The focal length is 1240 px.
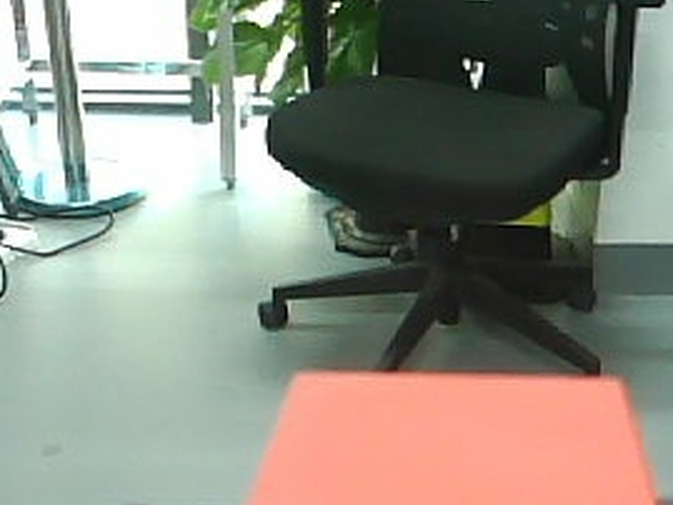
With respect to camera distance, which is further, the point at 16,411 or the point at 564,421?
the point at 16,411

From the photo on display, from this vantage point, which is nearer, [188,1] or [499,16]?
[499,16]

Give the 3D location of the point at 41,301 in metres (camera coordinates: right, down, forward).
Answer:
(-0.557, 0.091, 2.403)

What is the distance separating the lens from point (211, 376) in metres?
2.12

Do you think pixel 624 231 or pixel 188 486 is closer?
pixel 188 486

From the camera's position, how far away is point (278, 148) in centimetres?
194.6

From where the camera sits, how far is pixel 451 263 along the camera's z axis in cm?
213.9

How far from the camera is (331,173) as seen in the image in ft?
6.15

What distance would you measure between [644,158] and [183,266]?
0.94 m

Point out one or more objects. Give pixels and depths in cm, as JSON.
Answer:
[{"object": "black chair", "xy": [451, 116], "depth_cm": 202.4}]

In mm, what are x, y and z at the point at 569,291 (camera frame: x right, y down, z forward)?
(451, 74, 2368)

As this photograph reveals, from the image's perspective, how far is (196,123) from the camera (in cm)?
339.0

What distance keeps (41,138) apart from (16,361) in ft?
4.04

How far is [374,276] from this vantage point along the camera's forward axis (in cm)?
219.8

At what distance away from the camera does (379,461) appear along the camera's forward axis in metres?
0.09

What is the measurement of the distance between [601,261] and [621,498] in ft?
7.73

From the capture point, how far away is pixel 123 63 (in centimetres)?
337.0

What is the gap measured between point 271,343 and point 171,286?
1.040 feet
